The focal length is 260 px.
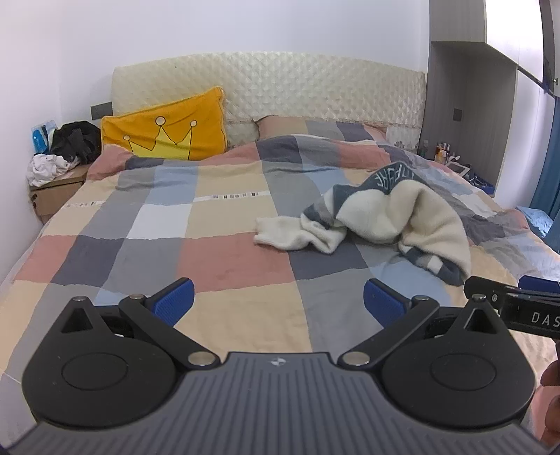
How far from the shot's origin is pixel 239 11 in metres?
1.07

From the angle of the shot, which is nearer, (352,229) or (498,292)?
(498,292)

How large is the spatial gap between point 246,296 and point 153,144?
939 mm

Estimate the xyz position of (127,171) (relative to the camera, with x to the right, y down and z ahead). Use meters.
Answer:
(-0.614, -0.196, 0.920)

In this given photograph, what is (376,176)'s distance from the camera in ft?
2.13

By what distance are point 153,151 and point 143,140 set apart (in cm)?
8.5

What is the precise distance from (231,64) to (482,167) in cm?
167.4

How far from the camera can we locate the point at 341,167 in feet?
3.48

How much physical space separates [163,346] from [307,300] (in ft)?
1.36

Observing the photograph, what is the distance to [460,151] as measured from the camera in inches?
60.61

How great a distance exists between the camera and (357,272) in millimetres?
513

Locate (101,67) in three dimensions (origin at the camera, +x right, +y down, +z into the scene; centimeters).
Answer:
(-103.3, -88.2, 106.8)

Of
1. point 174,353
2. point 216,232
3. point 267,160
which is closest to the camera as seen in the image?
point 174,353

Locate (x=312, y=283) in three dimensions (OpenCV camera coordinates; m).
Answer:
(0.061, 0.121, 0.492)

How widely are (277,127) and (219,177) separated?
0.45m

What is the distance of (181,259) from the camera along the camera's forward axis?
549mm

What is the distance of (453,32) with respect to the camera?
938mm

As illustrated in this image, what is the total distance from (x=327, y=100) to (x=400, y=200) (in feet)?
3.00

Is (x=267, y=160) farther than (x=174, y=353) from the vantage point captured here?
Yes

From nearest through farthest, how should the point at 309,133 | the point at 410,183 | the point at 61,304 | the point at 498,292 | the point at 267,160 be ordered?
1. the point at 498,292
2. the point at 61,304
3. the point at 410,183
4. the point at 267,160
5. the point at 309,133

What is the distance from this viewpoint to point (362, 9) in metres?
1.11

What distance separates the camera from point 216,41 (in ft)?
3.72
